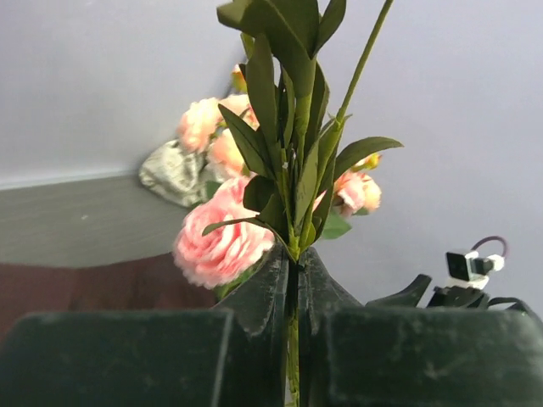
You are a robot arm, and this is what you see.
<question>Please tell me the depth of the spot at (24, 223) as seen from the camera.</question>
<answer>The camera is 697 mm from the spot at (24, 223).</answer>
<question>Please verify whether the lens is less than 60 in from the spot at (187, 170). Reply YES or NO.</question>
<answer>YES</answer>
